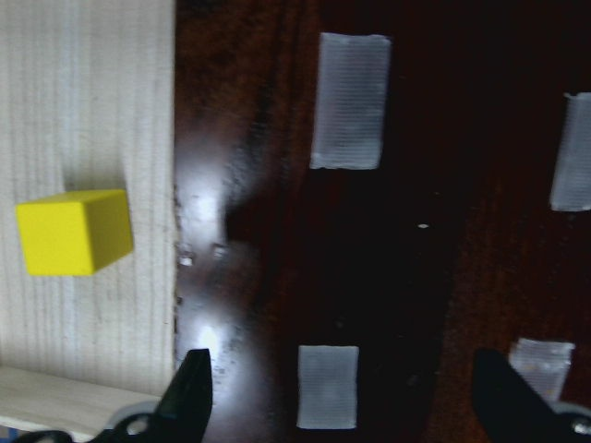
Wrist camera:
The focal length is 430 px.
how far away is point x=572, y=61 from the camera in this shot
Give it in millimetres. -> 196 millimetres or so.
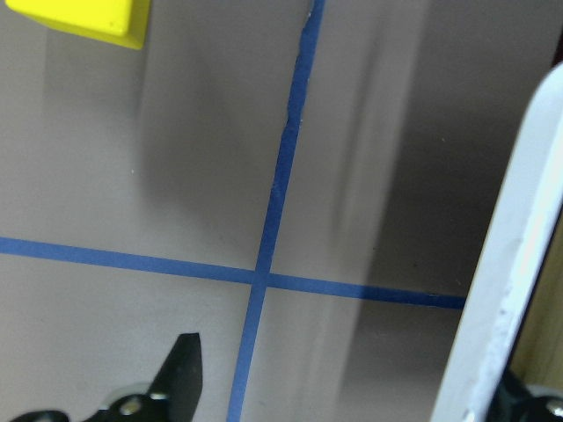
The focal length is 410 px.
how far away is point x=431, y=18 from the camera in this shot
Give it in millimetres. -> 255 millimetres or so.
